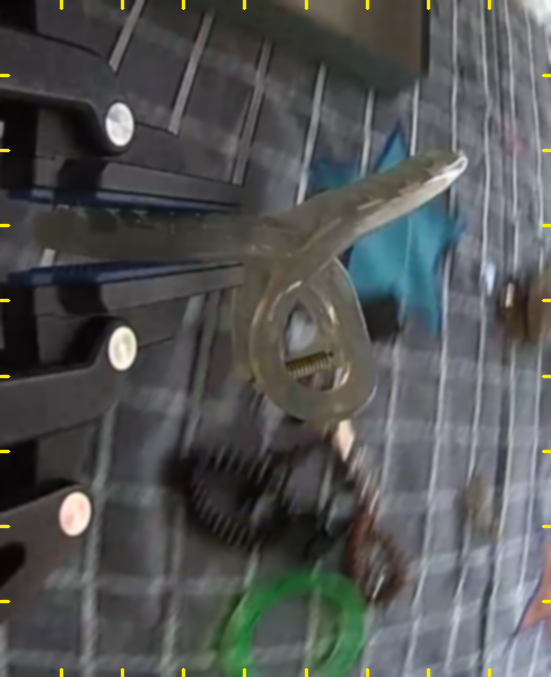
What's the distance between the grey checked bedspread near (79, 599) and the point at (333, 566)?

132 millimeters

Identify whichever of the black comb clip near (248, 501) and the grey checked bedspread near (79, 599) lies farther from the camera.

The black comb clip

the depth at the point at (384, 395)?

303 millimeters

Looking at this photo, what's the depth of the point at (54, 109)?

69 millimeters

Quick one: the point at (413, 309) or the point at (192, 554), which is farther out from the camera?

The point at (413, 309)

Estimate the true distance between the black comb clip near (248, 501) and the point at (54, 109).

213 millimeters

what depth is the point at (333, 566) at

275 millimeters

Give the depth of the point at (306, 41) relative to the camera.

272 millimeters

